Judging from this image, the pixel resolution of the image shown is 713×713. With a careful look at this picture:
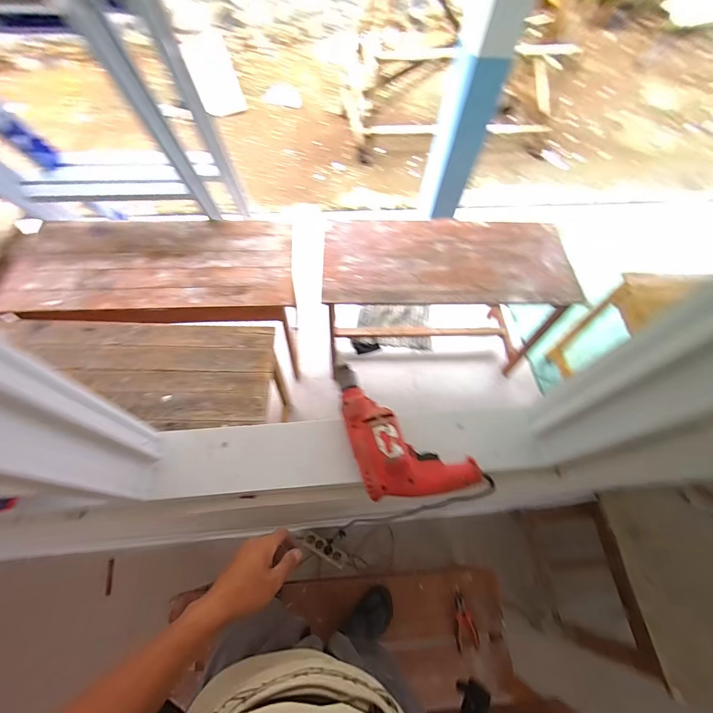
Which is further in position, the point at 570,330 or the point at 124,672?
the point at 570,330

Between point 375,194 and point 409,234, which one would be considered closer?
point 409,234

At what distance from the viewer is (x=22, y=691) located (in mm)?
1330

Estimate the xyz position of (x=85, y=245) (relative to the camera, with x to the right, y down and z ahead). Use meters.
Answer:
(-1.037, -0.426, 1.357)

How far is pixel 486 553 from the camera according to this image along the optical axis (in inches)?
70.74

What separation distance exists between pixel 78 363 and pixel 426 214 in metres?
1.598

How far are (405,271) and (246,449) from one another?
1.057 m

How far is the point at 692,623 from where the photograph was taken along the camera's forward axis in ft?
3.026

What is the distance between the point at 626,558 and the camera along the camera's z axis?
1024 mm

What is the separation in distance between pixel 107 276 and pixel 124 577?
47.37 inches

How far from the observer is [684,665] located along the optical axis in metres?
0.900

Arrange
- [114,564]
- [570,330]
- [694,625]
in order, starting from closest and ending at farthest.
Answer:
[694,625]
[114,564]
[570,330]

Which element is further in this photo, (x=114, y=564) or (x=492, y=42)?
(x=114, y=564)

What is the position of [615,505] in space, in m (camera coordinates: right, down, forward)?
(0.774, 0.446, 1.058)

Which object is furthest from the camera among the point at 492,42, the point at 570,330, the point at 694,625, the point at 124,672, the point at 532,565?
the point at 570,330

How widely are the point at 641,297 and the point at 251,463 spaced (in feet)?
4.914

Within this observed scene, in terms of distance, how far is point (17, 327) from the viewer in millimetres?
1168

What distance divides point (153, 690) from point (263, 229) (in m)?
1.456

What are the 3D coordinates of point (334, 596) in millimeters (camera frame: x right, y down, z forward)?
(-73, 792, 1170)

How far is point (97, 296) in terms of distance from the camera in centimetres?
127.6

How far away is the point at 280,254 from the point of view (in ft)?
4.718

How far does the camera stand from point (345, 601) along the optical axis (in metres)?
1.162

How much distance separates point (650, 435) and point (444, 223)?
4.504ft
